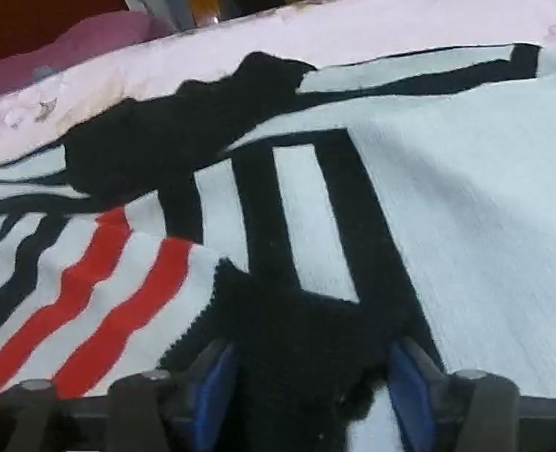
What is the depth value of pixel (553, 173)?
Answer:
I'd say 17.4 cm.
What's the as-the-crow-flies distance from pixel (526, 235) to pixel (553, 173)?
Answer:
About 3.0 cm apart.
What's the z-distance of pixel (495, 14) from the camera?
Answer:
Roughly 28.0 cm from the viewpoint.
Measure how far pixel (363, 330) and pixel (224, 170) are from each other.
Answer:
Straight line: 11.2 cm.
depth of pixel (224, 170)
Answer:
Roughly 24.2 cm.
How far is pixel (526, 235) from where the picture was taken?
Answer:
About 16.1 cm.
Calculate the distance from pixel (495, 14) to pixel (460, 295).
Answer:
Around 20.0 cm.
